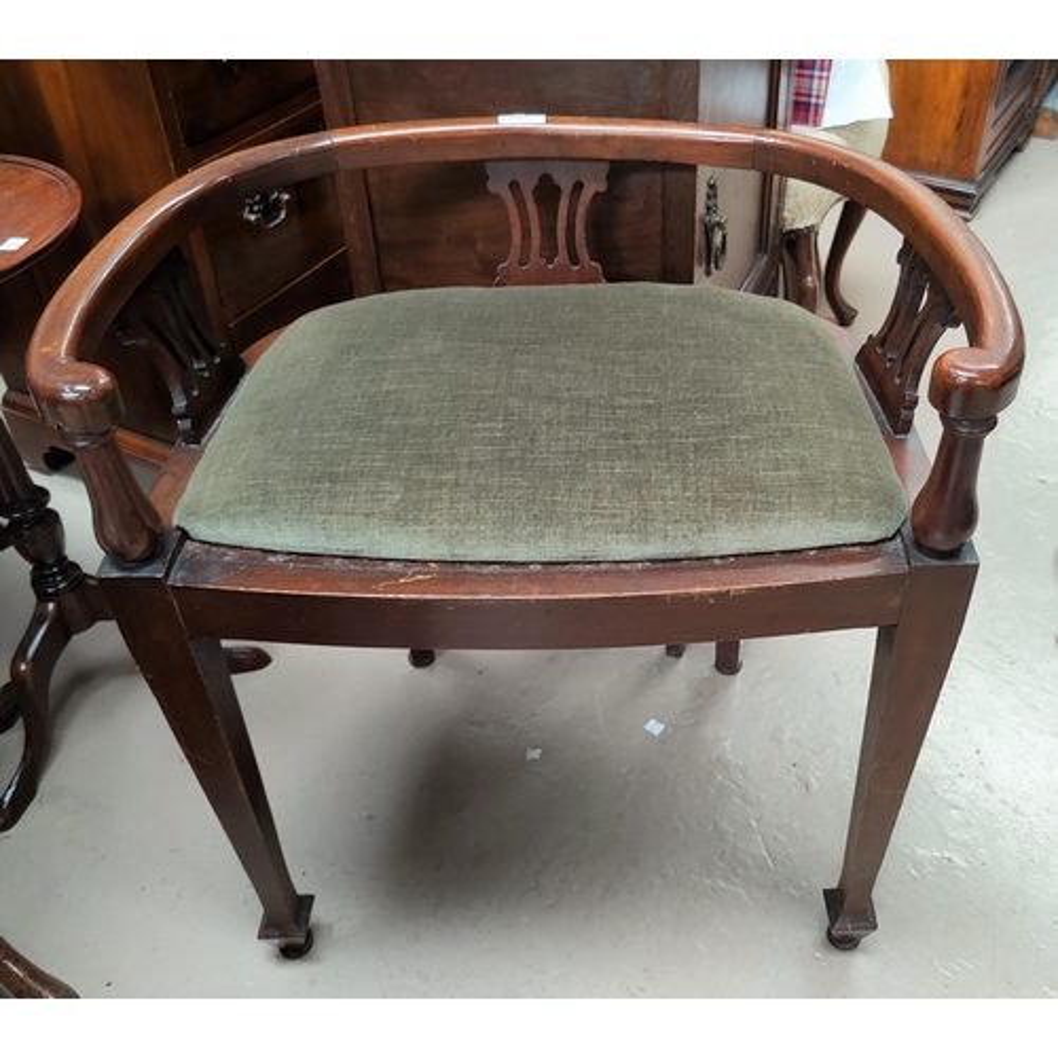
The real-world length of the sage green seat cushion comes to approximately 49 cm.
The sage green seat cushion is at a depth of 131 cm.
